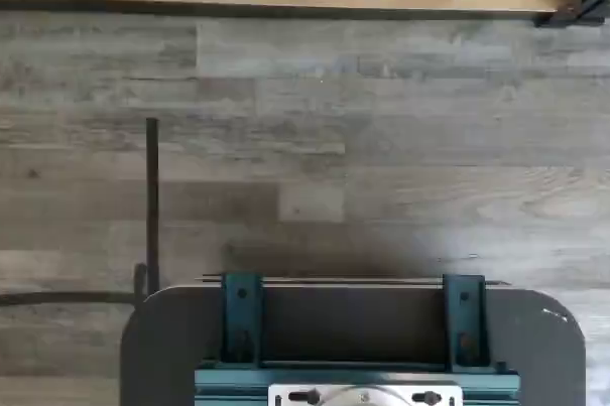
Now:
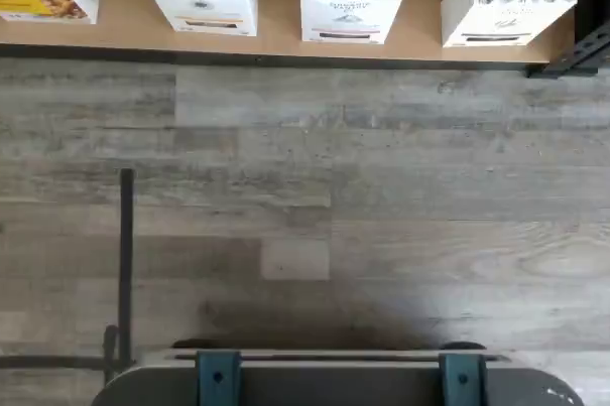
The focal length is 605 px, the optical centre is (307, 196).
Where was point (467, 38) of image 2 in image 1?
out of view
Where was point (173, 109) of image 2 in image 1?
[195, 60]
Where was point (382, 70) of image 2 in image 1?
[395, 20]
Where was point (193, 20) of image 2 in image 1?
out of view
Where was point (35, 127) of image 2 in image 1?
[65, 78]
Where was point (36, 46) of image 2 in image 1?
[65, 0]
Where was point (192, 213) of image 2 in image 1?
[213, 159]
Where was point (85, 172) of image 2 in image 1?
[112, 121]
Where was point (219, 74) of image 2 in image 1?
[238, 26]
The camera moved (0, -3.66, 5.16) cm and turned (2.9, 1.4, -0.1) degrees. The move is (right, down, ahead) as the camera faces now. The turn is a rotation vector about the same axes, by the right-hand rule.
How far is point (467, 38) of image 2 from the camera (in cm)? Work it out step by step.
In image 1: out of view, so can't triangulate
Depth by eye ~ 83.9 cm
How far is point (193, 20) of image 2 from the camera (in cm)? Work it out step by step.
In image 1: out of view, so can't triangulate
Depth by eye ~ 83.0 cm
